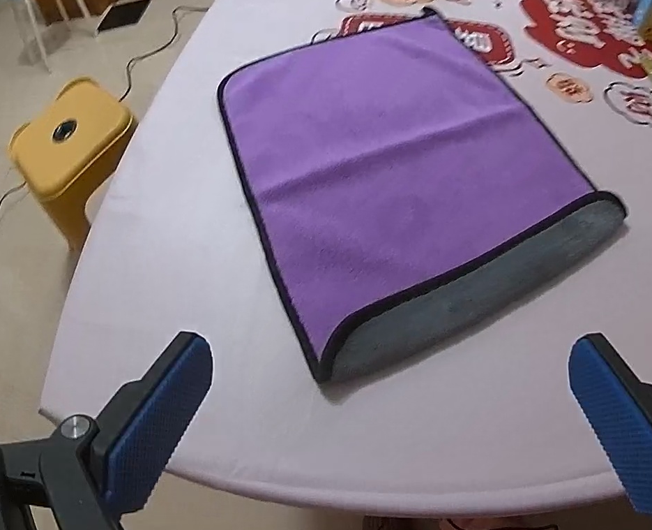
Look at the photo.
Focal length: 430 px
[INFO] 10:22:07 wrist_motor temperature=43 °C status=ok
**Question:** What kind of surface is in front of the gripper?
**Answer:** It is a table with a rounded edge, covered by a pale cloth with red printed designs at the far side.

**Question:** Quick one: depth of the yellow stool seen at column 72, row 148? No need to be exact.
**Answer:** 32 in, roughly.

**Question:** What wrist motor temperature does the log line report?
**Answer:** The log line reports a wrist motor temperature of 43 °C.

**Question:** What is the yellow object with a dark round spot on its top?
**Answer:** It is a small stool standing on the floor.

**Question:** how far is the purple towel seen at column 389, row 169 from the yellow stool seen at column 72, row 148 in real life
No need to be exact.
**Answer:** Around 31 in, point to point.

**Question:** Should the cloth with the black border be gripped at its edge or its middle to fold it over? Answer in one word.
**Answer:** Edge

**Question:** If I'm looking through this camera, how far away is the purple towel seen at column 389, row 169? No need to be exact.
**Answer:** Roughly 14 in.

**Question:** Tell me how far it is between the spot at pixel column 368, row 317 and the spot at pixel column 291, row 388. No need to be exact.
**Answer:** roughly 3 in

